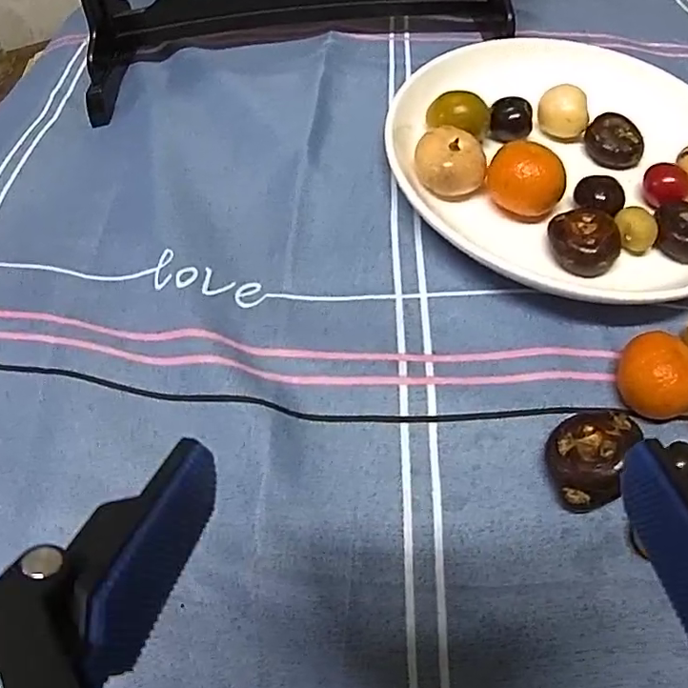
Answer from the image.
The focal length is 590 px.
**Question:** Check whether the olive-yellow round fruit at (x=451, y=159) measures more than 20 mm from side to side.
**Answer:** yes

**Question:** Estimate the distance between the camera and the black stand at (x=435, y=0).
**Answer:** 460 mm

